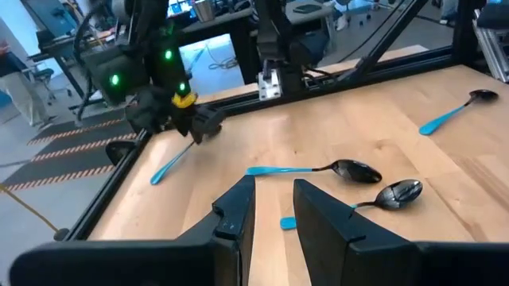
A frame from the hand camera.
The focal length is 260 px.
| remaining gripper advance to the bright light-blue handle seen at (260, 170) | 28 cm. |
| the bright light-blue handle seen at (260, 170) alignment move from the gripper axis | Left 1 cm; down 12 cm. |
